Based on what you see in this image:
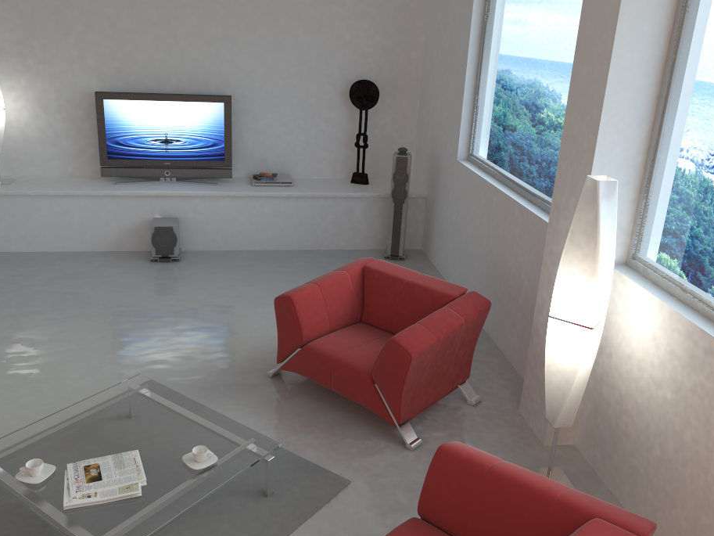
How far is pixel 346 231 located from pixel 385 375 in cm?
354

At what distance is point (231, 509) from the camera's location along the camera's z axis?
3.62 metres

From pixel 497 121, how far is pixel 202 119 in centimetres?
312

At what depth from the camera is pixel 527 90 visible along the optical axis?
17.3ft

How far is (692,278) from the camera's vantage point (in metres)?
3.43

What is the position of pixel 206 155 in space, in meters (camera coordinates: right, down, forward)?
(-1.60, -1.20, 7.33)

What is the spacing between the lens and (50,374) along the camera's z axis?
4794 mm

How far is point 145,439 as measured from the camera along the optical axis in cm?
366

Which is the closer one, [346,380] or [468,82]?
[346,380]

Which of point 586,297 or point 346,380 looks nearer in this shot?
point 586,297

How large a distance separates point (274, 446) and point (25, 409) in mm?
1809

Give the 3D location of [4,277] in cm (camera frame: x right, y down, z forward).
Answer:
(-326, 9, 636)

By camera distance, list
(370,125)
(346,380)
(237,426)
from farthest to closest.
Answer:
(370,125)
(346,380)
(237,426)

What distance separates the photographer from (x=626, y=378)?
3779 millimetres

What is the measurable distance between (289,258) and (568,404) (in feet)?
13.4

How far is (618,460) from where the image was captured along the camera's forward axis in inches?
152

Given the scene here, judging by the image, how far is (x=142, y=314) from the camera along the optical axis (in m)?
5.78

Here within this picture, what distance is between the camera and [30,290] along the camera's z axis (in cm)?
611

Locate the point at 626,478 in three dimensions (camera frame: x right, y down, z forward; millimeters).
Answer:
(1460, 1142, 3794)

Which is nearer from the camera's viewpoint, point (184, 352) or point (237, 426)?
point (237, 426)

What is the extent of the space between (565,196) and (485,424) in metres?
1.56

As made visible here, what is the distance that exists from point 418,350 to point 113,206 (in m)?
4.23

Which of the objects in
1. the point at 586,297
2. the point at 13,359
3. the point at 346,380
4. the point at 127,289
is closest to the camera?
the point at 586,297
